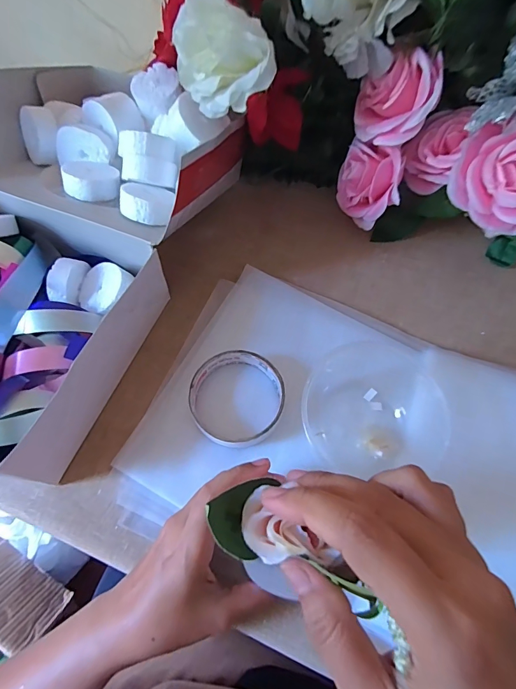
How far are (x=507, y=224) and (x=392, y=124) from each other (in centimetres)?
13.1

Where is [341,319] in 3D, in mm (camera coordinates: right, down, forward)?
(84, -25, 379)

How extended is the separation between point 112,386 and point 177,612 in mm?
186

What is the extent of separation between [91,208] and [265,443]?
0.269m

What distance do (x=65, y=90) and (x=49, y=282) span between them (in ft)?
0.805

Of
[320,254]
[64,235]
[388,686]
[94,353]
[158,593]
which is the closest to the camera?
[388,686]

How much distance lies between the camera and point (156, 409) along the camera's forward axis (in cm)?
33.4

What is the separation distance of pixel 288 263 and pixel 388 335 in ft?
0.430

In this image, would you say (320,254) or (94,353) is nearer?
(94,353)

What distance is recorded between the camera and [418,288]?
1.320ft

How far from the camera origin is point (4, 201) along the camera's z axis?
1.169 ft

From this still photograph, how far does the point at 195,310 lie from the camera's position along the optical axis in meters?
0.374

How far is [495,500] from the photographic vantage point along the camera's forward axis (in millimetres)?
311

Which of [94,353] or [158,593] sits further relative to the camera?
[94,353]

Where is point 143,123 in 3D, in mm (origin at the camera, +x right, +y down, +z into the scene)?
(-119, -230, 391)

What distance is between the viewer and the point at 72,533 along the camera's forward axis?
0.961 feet

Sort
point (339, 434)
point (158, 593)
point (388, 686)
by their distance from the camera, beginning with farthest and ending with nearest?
point (339, 434)
point (158, 593)
point (388, 686)

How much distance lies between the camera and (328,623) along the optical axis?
14.4 cm

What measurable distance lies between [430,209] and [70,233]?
383mm

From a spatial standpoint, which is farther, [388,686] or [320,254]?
[320,254]

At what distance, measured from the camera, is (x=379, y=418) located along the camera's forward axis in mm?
335

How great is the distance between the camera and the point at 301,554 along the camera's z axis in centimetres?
15.3

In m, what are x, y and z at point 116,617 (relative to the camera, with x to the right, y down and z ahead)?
(-0.091, 0.175, 0.241)
